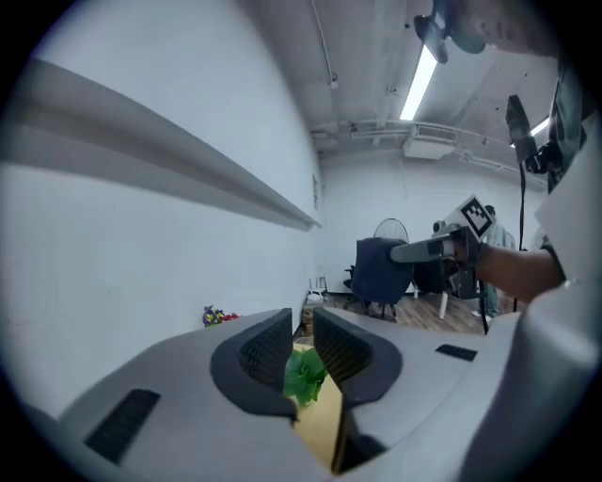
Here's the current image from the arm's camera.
What depth does the camera see pixel (311, 281) at? Give it in cm.
229.0 cm

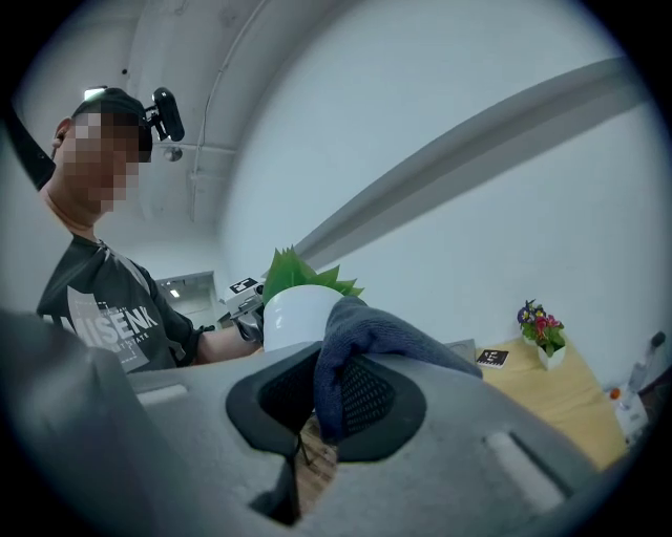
What depth does the camera see pixel (372, 157) at? Give it in cm.
50.8 cm

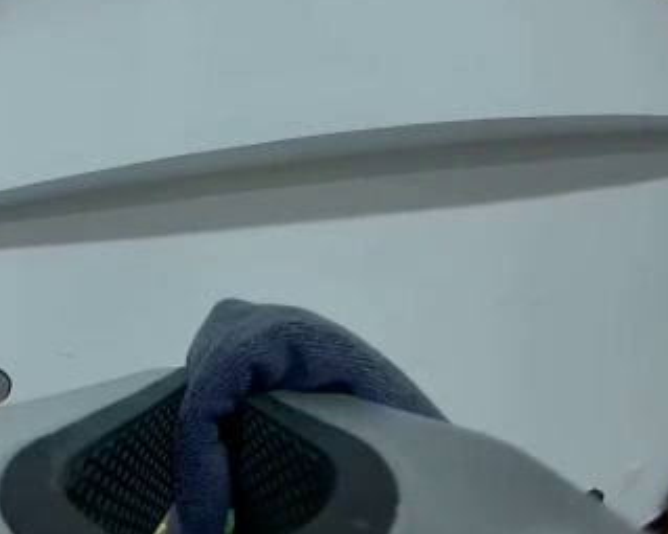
What depth does the camera see pixel (9, 315) at? Give it in cm.
68.1 cm

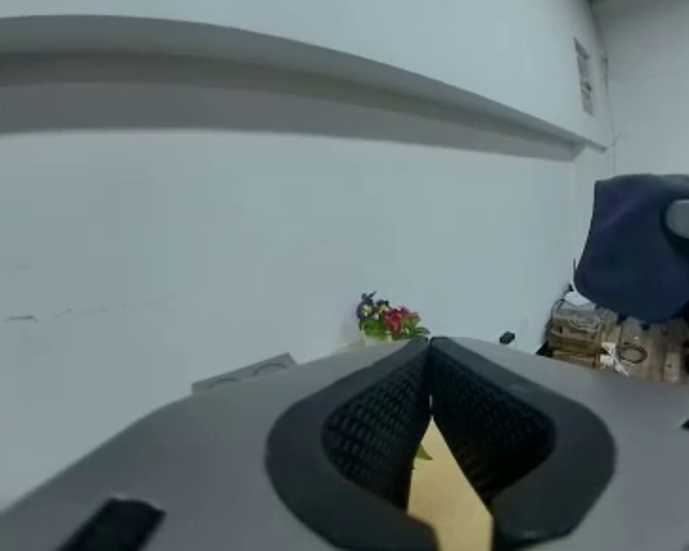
What depth does the camera see pixel (169, 277) at? Give it in cm.
60.8 cm

